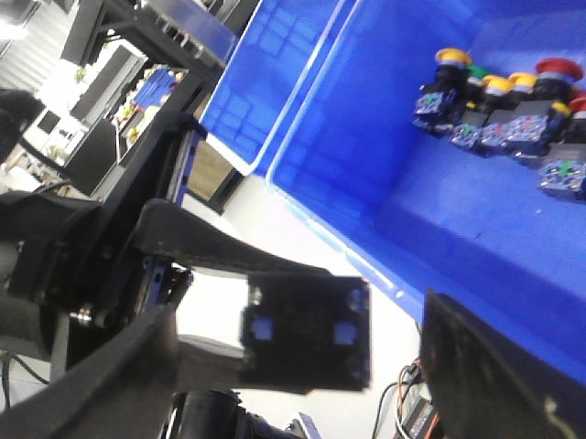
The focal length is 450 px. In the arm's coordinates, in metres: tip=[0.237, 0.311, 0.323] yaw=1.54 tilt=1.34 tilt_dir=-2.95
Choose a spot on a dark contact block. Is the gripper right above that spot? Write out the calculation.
Dark contact block: pixel (307, 334)
Where the gripper would land: (304, 334)
Error right in the picture ≈ 0.000 m
Error up in the picture ≈ 0.001 m
Picture right, in the arm's axes = (cos(yaw), sin(yaw)) = (cos(1.54), sin(1.54)) = (0.031, 1.000)
Picture up, in the arm's axes = (-sin(yaw), cos(yaw)) = (-1.000, 0.031)
Move = error right × picture right + error up × picture up = 0.000 × (0.031, 1.000) + 0.001 × (-1.000, 0.031) = (-0.001, 0.000) m
New position = tip + move = (0.237, 0.311) + (-0.001, 0.000) = (0.236, 0.311) m
Distance to move = √((-0.001)² + 0.000²) = 0.001 m
Lined up (within 0.02 m)? 0.001 < 0.02, so yes
